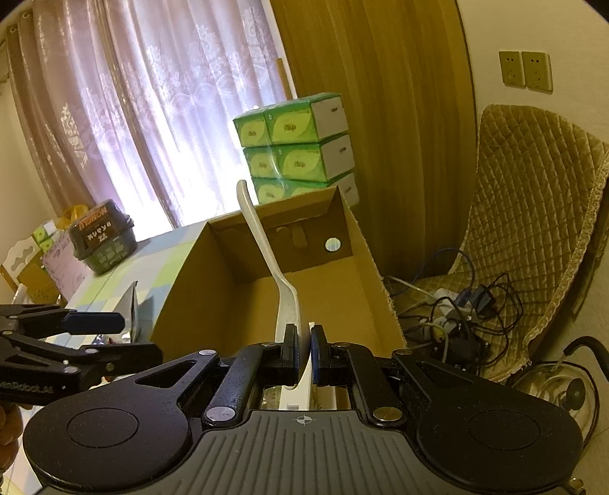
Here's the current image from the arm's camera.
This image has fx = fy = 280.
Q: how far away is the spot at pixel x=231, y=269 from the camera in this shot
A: 472 millimeters
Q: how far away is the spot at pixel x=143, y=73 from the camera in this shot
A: 1127 millimeters
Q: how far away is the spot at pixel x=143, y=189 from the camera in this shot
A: 1477 millimeters
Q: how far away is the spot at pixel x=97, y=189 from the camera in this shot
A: 1450 millimeters
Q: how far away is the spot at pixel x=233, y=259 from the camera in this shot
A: 462 millimeters
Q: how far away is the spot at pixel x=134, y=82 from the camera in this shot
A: 1138 millimeters
